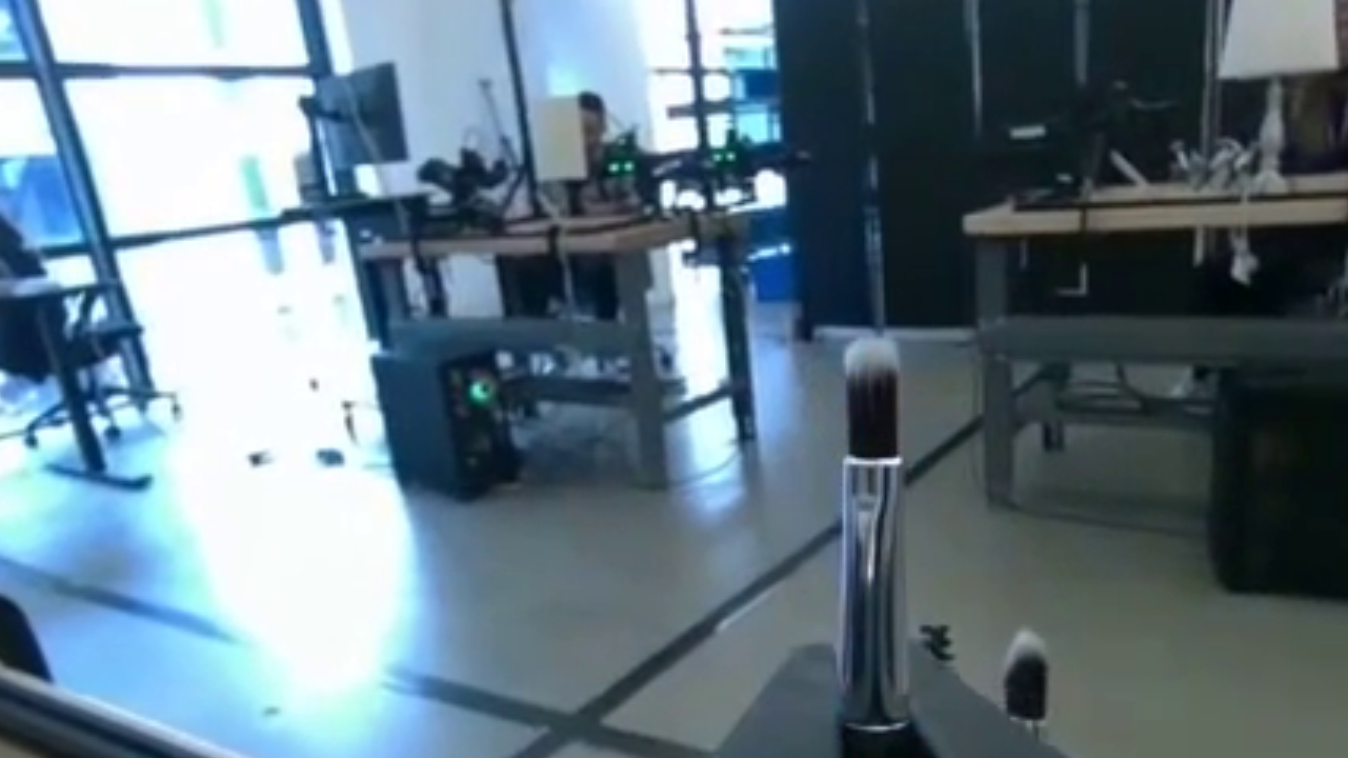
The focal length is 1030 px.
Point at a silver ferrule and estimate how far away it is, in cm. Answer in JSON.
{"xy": [869, 500], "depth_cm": 9.9}
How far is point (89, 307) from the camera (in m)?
4.579
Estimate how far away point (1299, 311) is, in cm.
249.3
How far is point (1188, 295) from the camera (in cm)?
265.8
